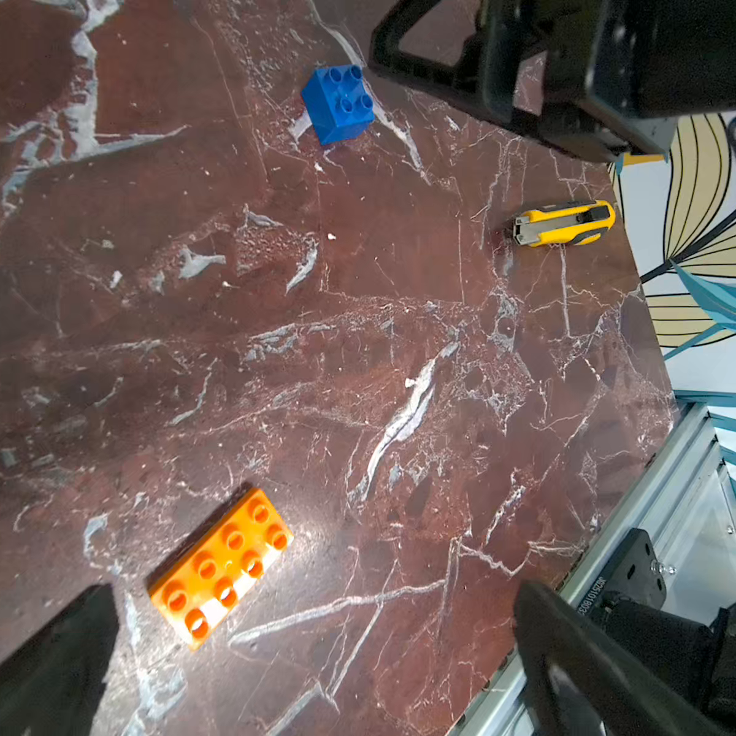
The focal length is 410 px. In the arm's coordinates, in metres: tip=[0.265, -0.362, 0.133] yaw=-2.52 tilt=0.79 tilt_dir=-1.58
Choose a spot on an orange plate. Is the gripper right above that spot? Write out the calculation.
Orange plate: at (199, 591)
Where the gripper would land: (184, 513)
Error right in the picture ≈ 0.005 m
Error up in the picture ≈ -0.031 m
Picture right, in the arm's axes = (cos(yaw), sin(yaw)) = (cos(-2.52), sin(-2.52)) = (-0.813, -0.582)
Picture up, in the arm's axes = (-sin(yaw), cos(yaw)) = (0.582, -0.813)
Move = error right * picture right + error up * picture up = 0.005 * (-0.813, -0.582) + (-0.031) * (0.582, -0.813) = (-0.022, 0.022) m
Goal = tip + move = (0.265, -0.362) + (-0.022, 0.022) = (0.243, -0.340) m
Length of the move = sqrt((-0.022)^2 + 0.022^2) = 0.031 m
Lined up (within 0.02 m)? 0.031 >= 0.02, so no
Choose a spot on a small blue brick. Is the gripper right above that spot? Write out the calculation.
Small blue brick: at (337, 100)
Where the gripper would land: (184, 513)
Error right in the picture ≈ 0.071 m
Error up in the picture ≈ 0.215 m
Picture right, in the arm's axes = (cos(yaw), sin(yaw)) = (cos(-2.52), sin(-2.52)) = (-0.813, -0.582)
Picture up, in the arm's axes = (-sin(yaw), cos(yaw)) = (0.582, -0.813)
Move = error right * picture right + error up * picture up = 0.071 * (-0.813, -0.582) + 0.215 * (0.582, -0.813) = (0.067, -0.216) m
Goal = tip + move = (0.265, -0.362) + (0.067, -0.216) = (0.332, -0.578) m
Length of the move = sqrt(0.067^2 + (-0.216)^2) = 0.226 m
Lined up (within 0.02 m)? 0.226 >= 0.02, so no
